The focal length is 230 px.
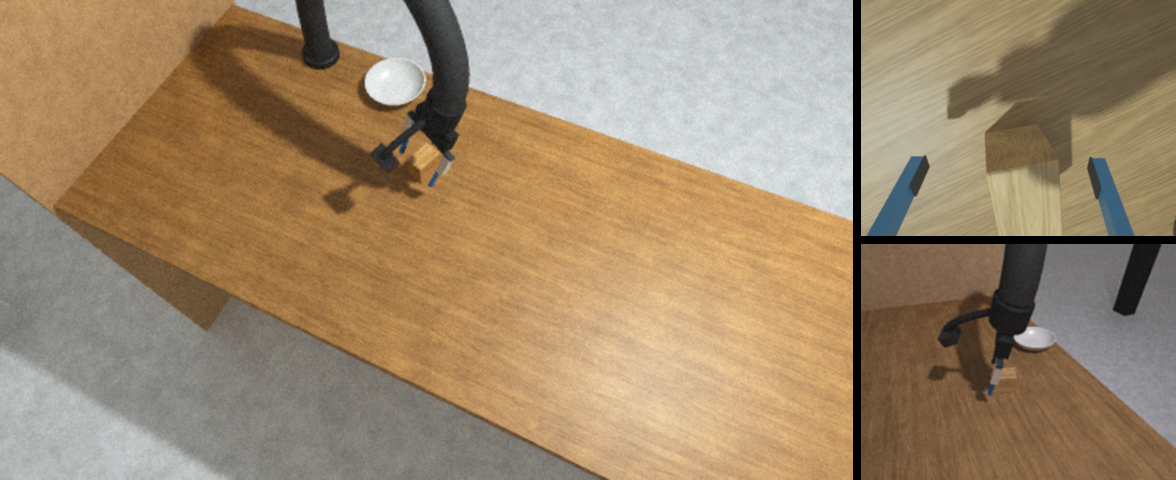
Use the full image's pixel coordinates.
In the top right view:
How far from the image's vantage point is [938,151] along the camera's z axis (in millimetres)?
166

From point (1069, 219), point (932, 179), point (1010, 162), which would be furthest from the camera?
point (1069, 219)

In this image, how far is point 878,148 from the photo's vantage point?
0.519 feet

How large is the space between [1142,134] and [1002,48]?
0.436ft

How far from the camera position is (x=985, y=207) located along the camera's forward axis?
0.191 m

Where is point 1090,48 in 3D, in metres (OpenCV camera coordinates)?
(0.049, -0.047, 0.156)

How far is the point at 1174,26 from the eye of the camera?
0.523 ft

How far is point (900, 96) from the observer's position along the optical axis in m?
0.148

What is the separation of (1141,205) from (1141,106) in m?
0.103

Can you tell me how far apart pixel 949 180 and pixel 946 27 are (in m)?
0.109

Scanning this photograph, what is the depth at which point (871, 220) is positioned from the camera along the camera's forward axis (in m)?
0.178

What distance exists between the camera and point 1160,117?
0.608 ft

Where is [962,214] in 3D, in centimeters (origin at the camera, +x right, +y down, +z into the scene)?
(-4.6, 7.9, 18.9)

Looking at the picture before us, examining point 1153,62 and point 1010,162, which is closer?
point 1010,162

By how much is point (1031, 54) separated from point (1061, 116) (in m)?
0.052

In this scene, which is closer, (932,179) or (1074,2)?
(1074,2)

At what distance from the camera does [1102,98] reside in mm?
171
